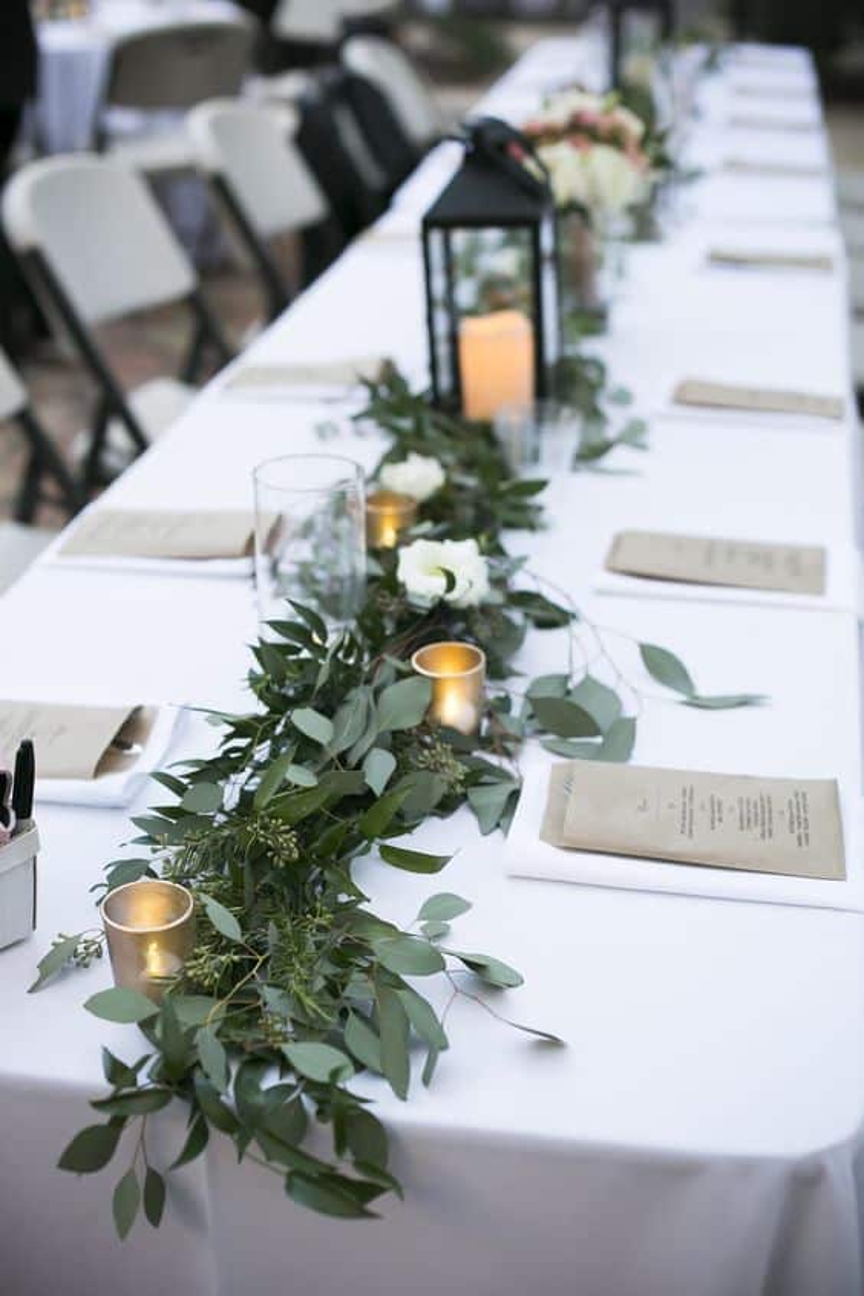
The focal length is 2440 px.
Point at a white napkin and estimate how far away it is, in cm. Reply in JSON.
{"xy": [161, 566], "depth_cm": 251.1}
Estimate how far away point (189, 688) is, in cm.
224.9
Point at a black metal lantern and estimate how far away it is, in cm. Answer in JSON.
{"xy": [490, 262], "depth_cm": 286.5}
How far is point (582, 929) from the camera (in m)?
1.910
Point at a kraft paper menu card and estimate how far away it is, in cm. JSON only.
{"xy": [697, 820], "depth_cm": 200.2}
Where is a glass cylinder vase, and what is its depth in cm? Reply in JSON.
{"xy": [310, 538], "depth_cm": 226.1}
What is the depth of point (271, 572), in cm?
228.2
